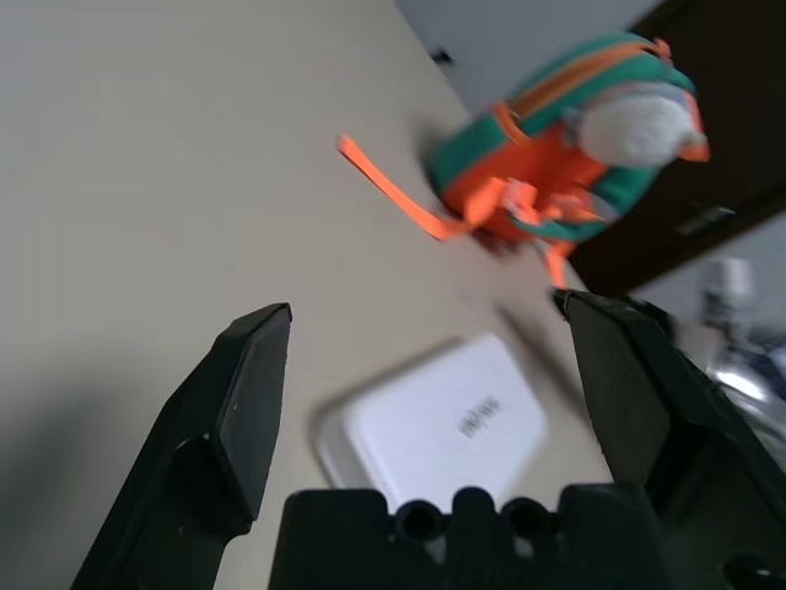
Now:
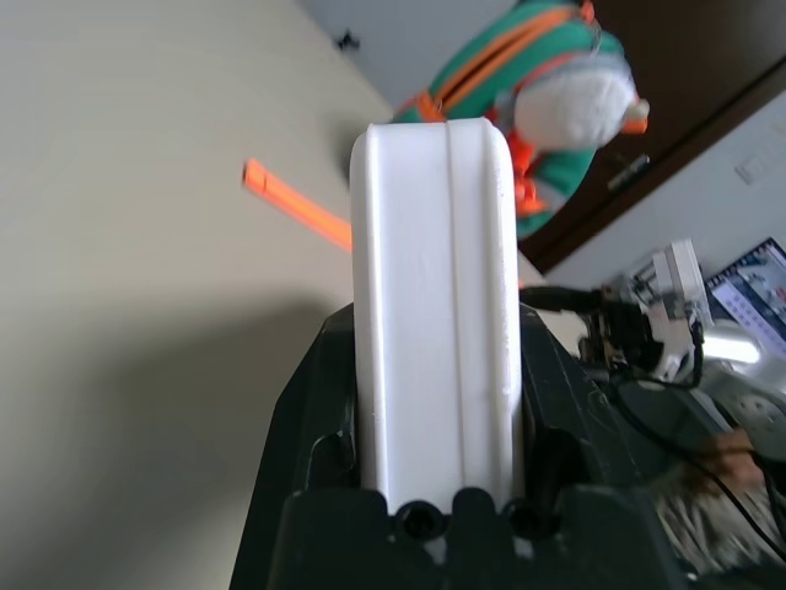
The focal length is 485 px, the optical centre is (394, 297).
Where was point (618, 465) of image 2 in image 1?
on the gripper
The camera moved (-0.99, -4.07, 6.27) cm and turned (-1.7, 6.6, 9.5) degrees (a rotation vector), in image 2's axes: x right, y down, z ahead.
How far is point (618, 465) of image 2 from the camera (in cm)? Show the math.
In image 1: it moves with the camera, so can't triangulate
Depth by eye: about 6.9 cm
